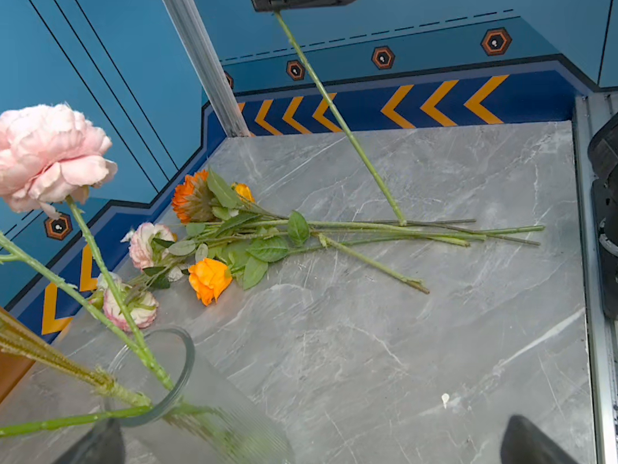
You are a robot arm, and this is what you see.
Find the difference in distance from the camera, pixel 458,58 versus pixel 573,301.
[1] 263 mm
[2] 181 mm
[1] 263 mm
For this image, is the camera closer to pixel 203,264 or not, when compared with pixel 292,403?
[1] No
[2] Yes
[1] No
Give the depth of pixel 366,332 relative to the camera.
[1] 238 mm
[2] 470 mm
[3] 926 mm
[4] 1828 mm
[2] 470 mm
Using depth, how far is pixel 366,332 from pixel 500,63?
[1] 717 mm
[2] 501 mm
[2] 501 mm
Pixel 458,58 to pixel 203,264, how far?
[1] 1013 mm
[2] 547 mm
[2] 547 mm
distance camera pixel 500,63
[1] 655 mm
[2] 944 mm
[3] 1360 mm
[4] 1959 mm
[1] 655 mm
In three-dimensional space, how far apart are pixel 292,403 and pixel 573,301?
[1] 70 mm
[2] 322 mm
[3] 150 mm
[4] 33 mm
[2] 322 mm
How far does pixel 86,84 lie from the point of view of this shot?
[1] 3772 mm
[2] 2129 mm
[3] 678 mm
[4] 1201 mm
[3] 678 mm
